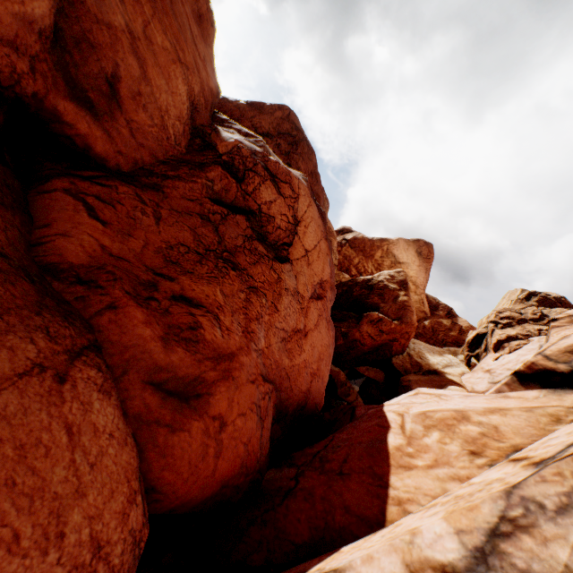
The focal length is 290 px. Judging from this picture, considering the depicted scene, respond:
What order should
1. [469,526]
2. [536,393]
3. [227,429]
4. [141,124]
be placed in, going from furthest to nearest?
[141,124]
[536,393]
[227,429]
[469,526]

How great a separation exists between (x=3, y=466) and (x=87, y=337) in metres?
2.46

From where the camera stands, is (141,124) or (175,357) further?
(141,124)

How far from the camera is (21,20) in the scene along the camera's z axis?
24.1 ft

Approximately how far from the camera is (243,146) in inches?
586

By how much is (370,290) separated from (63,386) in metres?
32.2

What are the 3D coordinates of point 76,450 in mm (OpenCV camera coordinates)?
(-3255, 2547, 4441)

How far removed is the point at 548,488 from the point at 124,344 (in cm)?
728

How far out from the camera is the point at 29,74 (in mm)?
7527

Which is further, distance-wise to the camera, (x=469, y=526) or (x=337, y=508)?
(x=337, y=508)

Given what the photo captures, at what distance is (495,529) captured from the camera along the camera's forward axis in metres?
3.70

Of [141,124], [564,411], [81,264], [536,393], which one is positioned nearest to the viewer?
[81,264]

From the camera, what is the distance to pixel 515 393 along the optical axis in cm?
979

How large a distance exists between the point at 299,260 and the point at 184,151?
24.1 feet

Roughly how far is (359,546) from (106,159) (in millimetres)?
12269

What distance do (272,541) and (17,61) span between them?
550 inches

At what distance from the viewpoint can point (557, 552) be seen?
3.22 m

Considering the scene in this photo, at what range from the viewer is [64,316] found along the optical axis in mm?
5609

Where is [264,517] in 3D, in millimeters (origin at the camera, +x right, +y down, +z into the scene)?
(-607, 6406, 7930)

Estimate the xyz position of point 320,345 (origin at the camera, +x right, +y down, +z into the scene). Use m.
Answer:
(1.74, 3.05, 14.89)

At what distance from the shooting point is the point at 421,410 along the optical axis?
961 centimetres

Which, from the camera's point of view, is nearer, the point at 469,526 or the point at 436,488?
the point at 469,526

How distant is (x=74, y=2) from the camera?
29.5 ft
